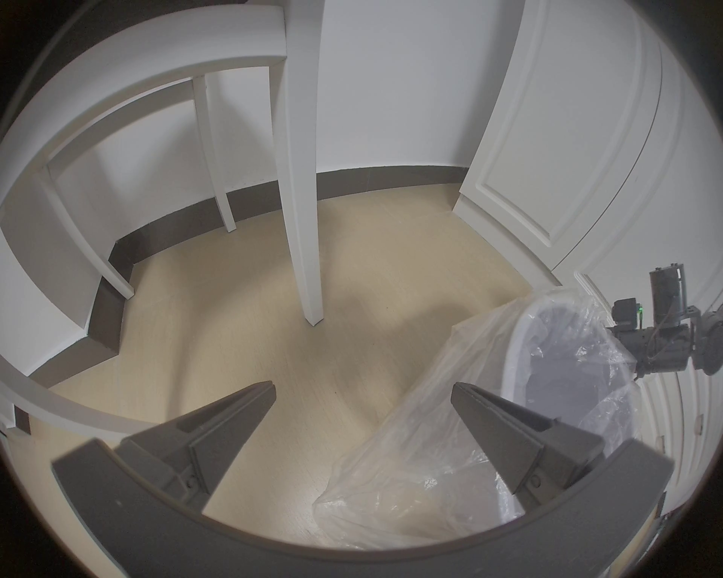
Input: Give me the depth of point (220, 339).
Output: 294mm
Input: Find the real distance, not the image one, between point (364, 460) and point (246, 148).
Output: 674mm
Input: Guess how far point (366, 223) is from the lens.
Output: 553mm
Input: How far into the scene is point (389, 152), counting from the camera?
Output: 596mm
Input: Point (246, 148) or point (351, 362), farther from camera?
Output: point (246, 148)
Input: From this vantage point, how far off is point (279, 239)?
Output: 468mm
